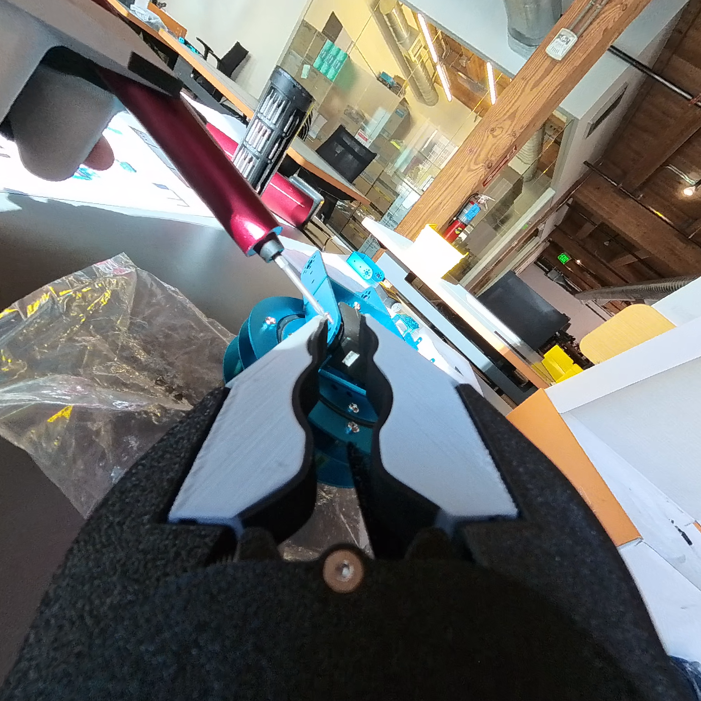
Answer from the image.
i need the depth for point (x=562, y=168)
15 feet
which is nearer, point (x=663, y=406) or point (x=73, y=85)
point (x=73, y=85)
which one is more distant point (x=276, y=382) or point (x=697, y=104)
point (x=697, y=104)
